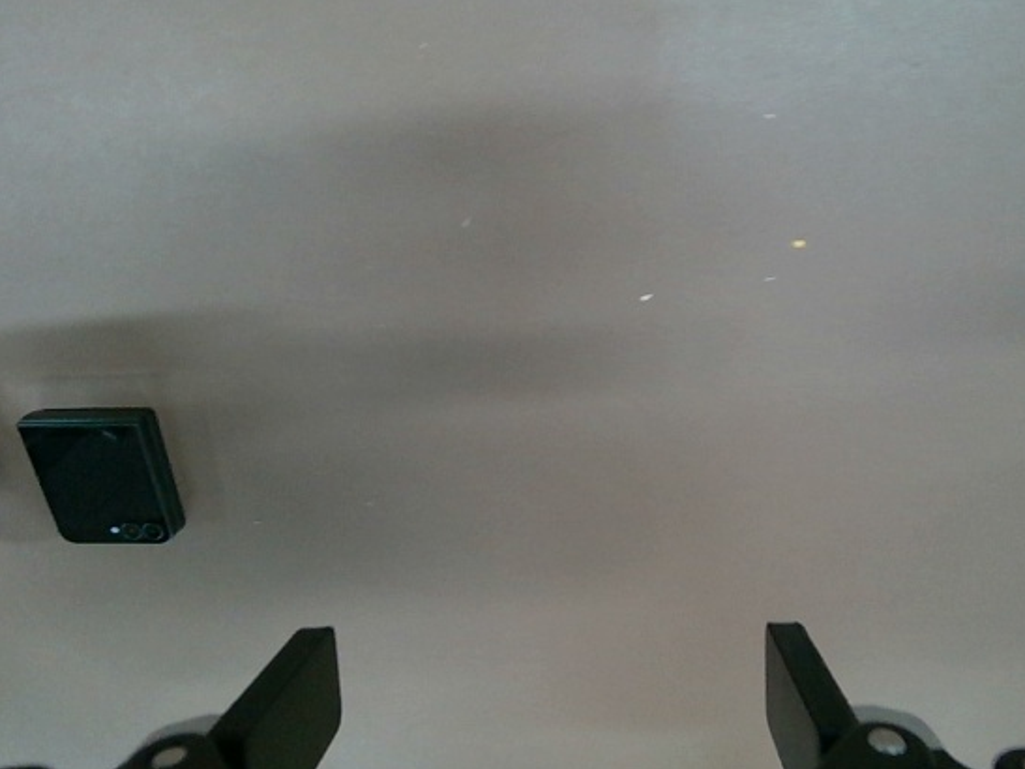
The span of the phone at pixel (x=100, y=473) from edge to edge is 76 mm.
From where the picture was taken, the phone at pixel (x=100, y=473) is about 412 mm away.
